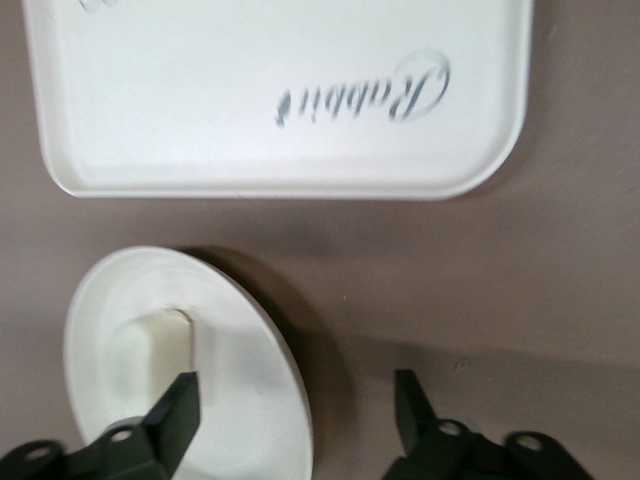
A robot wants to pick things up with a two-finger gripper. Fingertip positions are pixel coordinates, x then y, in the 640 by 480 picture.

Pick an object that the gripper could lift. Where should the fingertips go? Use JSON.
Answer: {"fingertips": [[153, 299], [157, 419]]}

